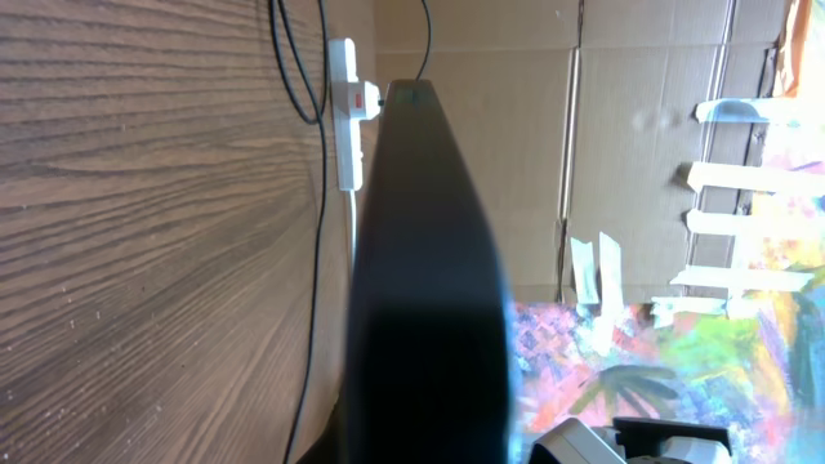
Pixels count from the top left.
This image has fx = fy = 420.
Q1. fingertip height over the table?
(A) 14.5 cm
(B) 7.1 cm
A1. (A)

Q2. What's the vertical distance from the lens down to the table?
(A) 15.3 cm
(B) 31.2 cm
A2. (A)

